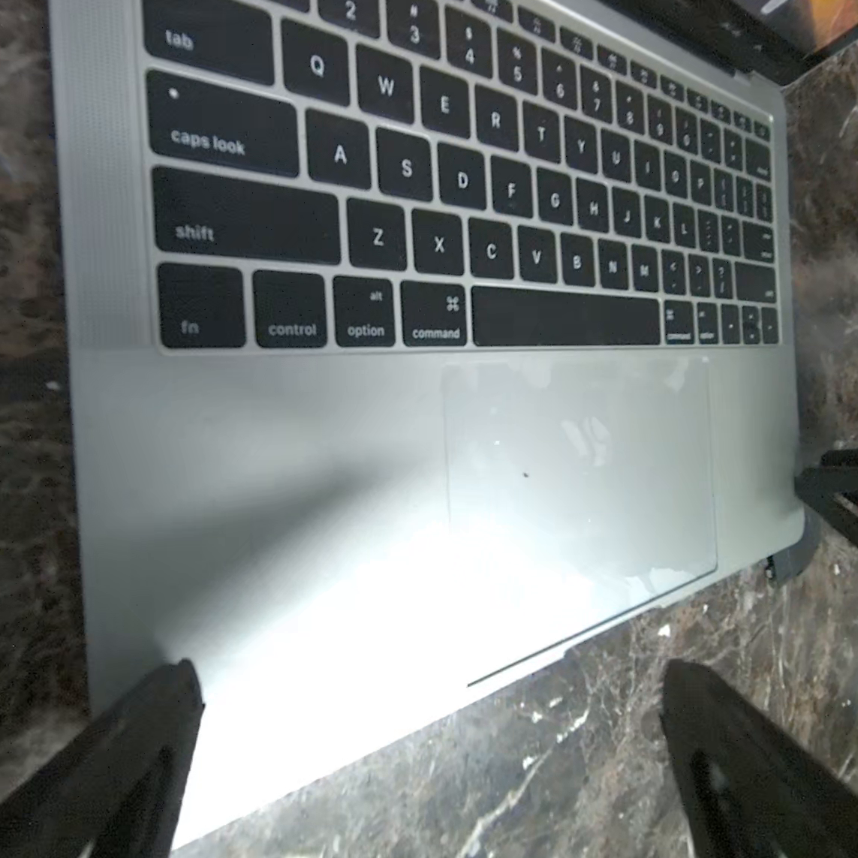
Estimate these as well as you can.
distance, fingertips to the keyboard near column 444, row 177 = 12 cm
